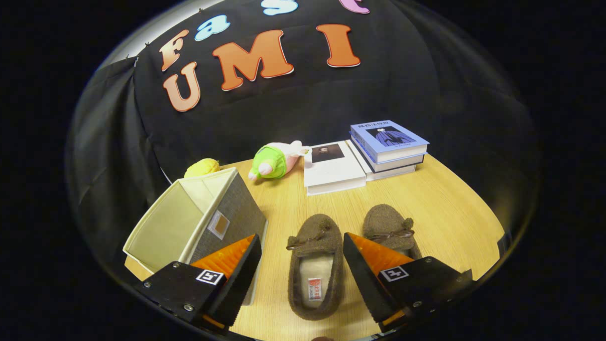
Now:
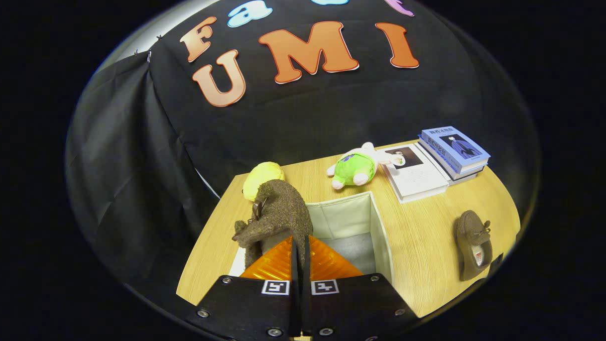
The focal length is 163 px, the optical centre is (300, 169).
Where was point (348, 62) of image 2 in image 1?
[284, 67]
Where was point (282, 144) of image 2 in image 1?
[228, 145]
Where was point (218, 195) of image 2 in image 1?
hidden
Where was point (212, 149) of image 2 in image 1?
[174, 149]
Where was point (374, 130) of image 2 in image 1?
[316, 129]
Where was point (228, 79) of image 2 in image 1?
[188, 87]
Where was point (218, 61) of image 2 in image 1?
[182, 71]
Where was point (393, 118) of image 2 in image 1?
[332, 117]
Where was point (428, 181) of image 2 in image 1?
[340, 173]
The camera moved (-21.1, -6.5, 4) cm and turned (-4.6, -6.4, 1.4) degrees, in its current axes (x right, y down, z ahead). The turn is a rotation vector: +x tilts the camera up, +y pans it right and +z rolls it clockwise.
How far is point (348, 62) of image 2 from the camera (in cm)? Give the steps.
Match in image 1: (284, 67)
Lens distortion: too large to triangulate
Depth by eye ~ 50.6 cm
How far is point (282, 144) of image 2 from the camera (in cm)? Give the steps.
Match in image 1: (228, 145)
Lens distortion: too large to triangulate
Depth by eye ~ 79.8 cm
